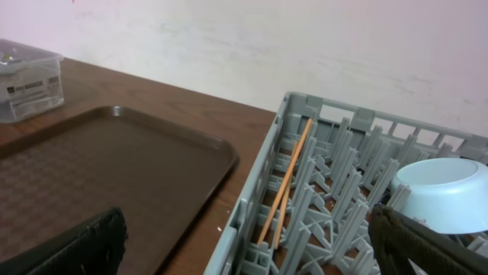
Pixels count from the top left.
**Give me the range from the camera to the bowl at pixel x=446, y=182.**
0.271 m.

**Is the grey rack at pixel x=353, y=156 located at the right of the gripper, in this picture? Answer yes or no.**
Yes.

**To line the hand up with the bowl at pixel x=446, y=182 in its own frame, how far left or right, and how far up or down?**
Right by 0.225 m, down by 0.087 m.

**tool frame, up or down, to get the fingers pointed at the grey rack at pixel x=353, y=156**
Down.

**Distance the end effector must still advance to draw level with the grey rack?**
0.214 m.

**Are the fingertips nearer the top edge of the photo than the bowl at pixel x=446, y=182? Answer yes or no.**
No.

